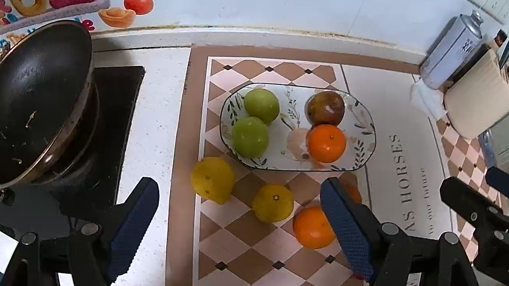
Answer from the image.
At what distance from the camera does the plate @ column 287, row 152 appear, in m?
About 0.379m
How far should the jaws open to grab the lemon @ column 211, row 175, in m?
About 0.059m
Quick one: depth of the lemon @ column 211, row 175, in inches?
About 12.1in
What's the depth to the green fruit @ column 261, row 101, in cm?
About 37.0cm
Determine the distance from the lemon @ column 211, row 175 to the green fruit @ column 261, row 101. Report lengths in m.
About 0.138m
